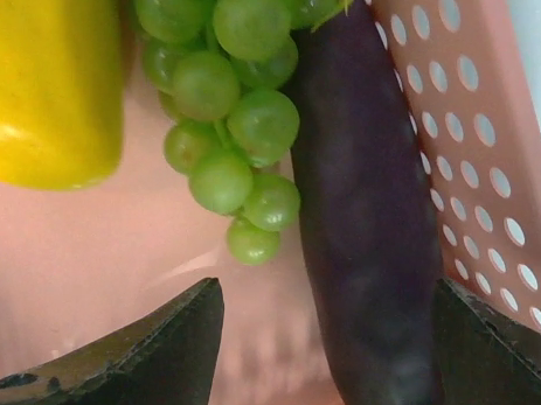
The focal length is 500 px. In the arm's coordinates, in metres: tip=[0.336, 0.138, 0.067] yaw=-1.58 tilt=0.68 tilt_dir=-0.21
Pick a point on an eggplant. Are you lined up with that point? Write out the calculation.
Eggplant: pixel (367, 211)
Spot straight below the gripper: (322, 279)
Error right in the picture ≈ 0.014 m
Error up in the picture ≈ 0.021 m
Picture right, in the arm's axes = (cos(yaw), sin(yaw)) = (cos(-1.58), sin(-1.58)) = (-0.009, -1.000)
Picture up, in the arm's axes = (-sin(yaw), cos(yaw)) = (1.000, -0.009)
Move = error right * picture right + error up * picture up = 0.014 * (-0.009, -1.000) + 0.021 * (1.000, -0.009) = (0.021, -0.014) m
Target = tip + move = (0.336, 0.138) + (0.021, -0.014) = (0.357, 0.124) m
Distance to move = sqrt(0.021^2 + (-0.014)^2) = 0.025 m
Lined up (within 0.02 m)? 0.025 >= 0.02, so no
